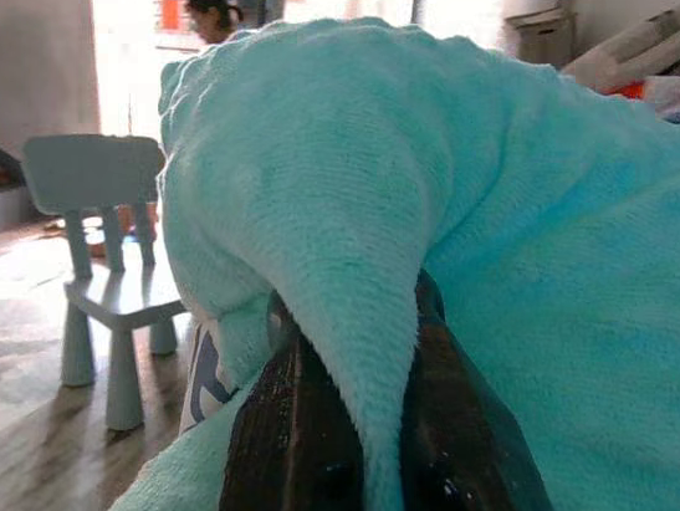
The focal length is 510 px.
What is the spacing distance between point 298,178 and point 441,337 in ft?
0.111

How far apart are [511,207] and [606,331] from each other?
3.3 cm

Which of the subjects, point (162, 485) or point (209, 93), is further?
point (209, 93)

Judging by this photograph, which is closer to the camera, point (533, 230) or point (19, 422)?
point (533, 230)

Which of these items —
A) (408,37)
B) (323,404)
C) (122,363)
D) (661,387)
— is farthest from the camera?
(122,363)

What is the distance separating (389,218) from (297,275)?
19 millimetres

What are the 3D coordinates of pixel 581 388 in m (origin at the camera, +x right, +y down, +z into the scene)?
(0.047, 0.026, 0.100)

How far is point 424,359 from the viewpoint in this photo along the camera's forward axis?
0.212 ft

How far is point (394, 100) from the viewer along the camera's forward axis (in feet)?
0.344

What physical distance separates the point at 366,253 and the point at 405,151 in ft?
0.105

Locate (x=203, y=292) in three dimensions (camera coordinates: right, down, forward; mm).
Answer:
(-31, 9, 113)

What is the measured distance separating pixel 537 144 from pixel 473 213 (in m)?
0.029

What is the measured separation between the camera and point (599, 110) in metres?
0.152

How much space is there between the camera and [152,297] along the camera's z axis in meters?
1.189

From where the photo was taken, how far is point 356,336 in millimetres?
63

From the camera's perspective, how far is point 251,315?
10.6 cm

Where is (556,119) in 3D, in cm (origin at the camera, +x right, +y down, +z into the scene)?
(5.8, -3.6, 13.7)

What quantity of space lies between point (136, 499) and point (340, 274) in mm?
53

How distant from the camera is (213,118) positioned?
0.111 metres

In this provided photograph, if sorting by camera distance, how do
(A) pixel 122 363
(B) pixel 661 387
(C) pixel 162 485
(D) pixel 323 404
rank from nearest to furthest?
1. (D) pixel 323 404
2. (C) pixel 162 485
3. (B) pixel 661 387
4. (A) pixel 122 363

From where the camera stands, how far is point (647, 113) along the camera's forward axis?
167mm

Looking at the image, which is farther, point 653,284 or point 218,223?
point 653,284

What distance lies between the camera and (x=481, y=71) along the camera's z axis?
5.32 inches
